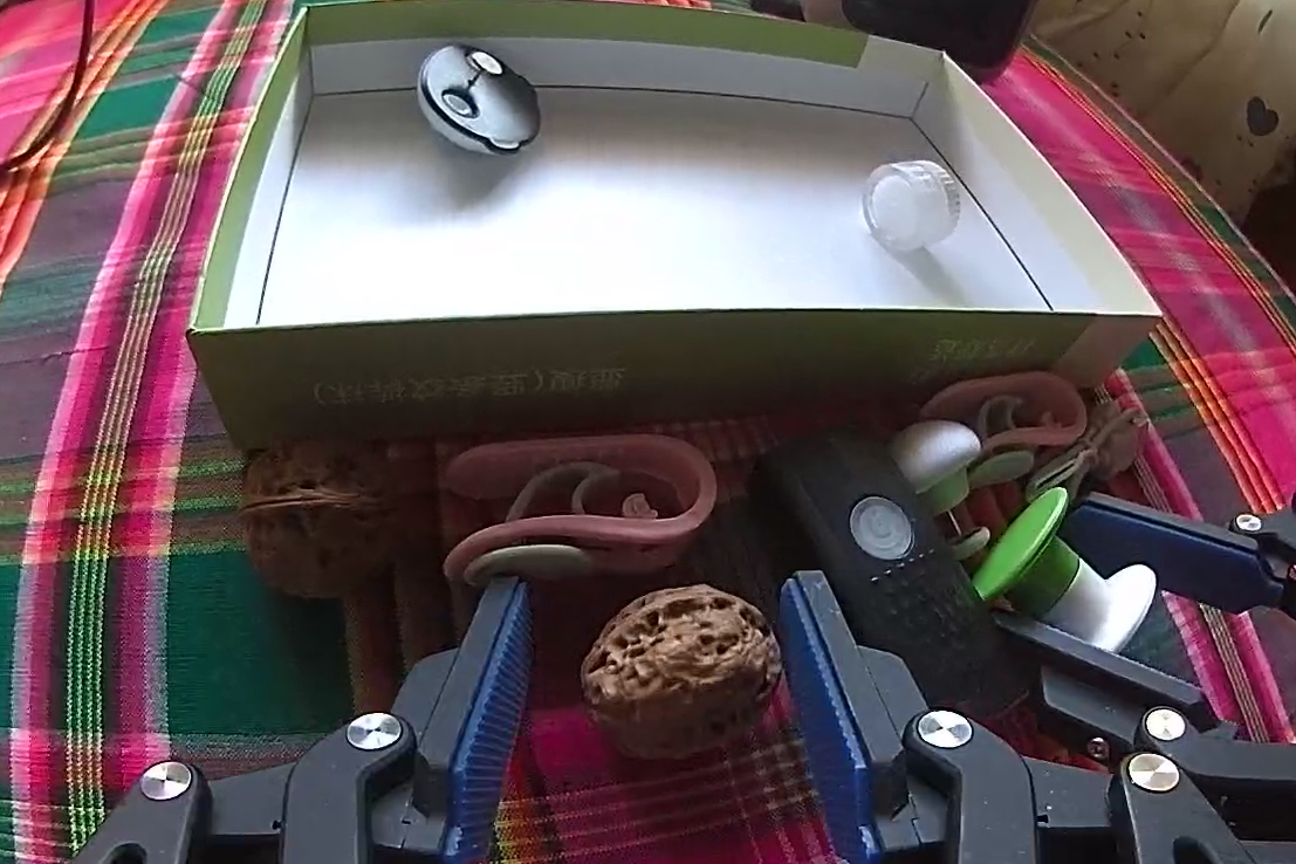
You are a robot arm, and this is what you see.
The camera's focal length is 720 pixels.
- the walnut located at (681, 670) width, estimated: 3.1 centimeters
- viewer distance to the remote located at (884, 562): 12.2 centimeters
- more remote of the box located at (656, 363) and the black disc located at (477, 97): the black disc
